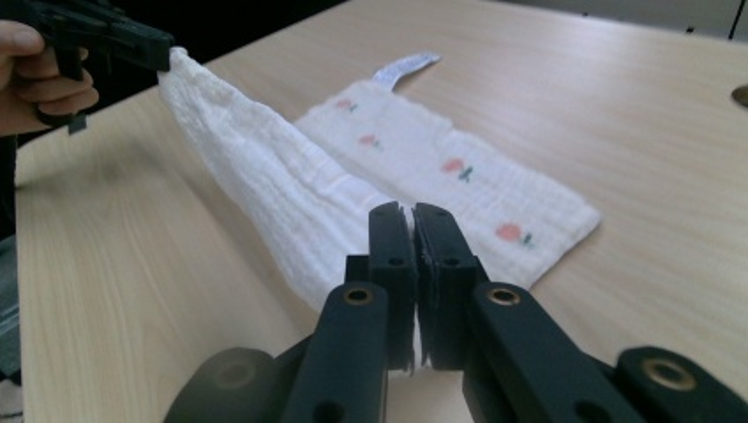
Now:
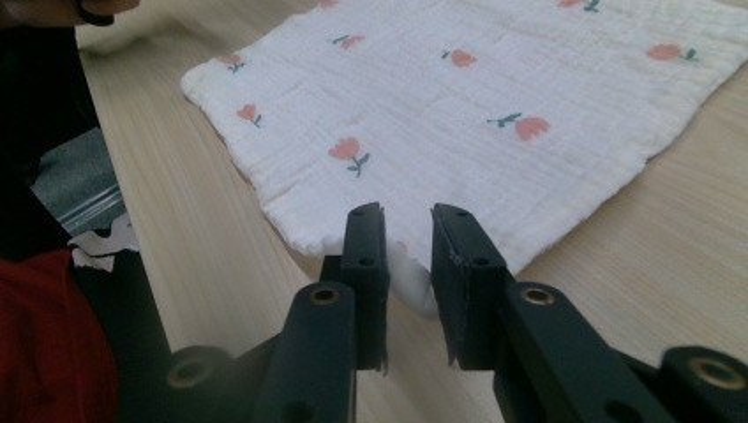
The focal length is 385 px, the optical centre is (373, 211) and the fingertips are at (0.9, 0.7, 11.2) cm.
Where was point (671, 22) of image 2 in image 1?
[522, 200]
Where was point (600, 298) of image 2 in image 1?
out of view
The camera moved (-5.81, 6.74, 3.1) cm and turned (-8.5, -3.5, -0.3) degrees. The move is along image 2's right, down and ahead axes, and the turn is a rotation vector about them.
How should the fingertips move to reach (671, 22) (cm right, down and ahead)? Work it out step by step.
Same point in image 1: (522, 200)
Lens distortion: small
Without the rotation = (522, 200) rotated by (8.5, 3.5, 0.3) degrees = (553, 142)
Parallax in y = 142 - 22 = 120 px
Pixels from centre = 142 - 211 = -69 px
Depth = (focal length * move down - pixels from centre * move ahead) / parallax = (385 * 6.74 - (-69) * 3.1) / 120 = (2594.9 - (-213.9)) / 120 = 2808.8 / 120 = 23.4 cm
Right of the camera: about 18.3 cm
Down from the camera: about -11.6 cm
From the fingertips = (right, down, depth) - fingertips = (18.3, -11.6, 23.4) - (0.9, 0.7, 11.2) = (17.4, -12.3, 12.2) cm
Would the fingertips close on that exact spot? no
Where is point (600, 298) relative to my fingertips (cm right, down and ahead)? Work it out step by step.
Same point in image 1: out of view, so can't triangulate
Depth by eye: about 14.1 cm
Right of the camera = (x - centre x) * depth / focal length = (600 - 373) * 14.1 / 385 = 8.3 cm
Down from the camera = (y - centre y) * depth / focal length = (298 - 211) * 14.1 / 385 = 3.2 cm
From the fingertips = (right, down, depth) - fingertips = (8.3, 3.2, 14.1) - (0.9, 0.7, 11.2) = (7.4, 2.5, 2.9) cm
Would the fingertips close on that exact spot? no
